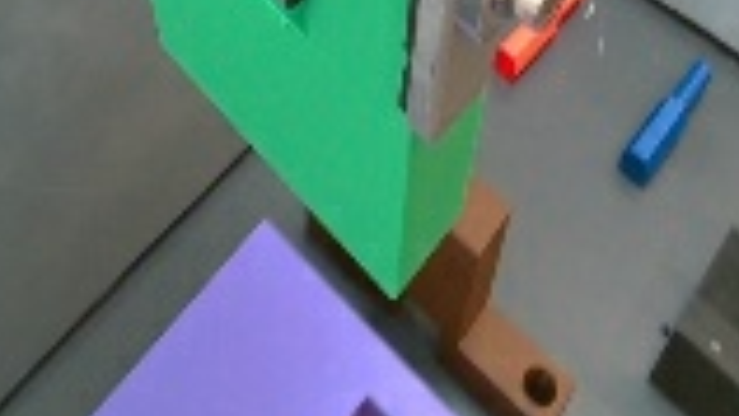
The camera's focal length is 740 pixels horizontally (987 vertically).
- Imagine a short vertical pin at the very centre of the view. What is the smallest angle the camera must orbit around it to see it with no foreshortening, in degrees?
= 55
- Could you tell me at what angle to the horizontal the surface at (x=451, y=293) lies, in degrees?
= 89
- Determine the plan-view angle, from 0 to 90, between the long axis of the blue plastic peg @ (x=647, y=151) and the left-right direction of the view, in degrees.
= 45
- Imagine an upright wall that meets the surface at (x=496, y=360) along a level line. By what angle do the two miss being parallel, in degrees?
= 88
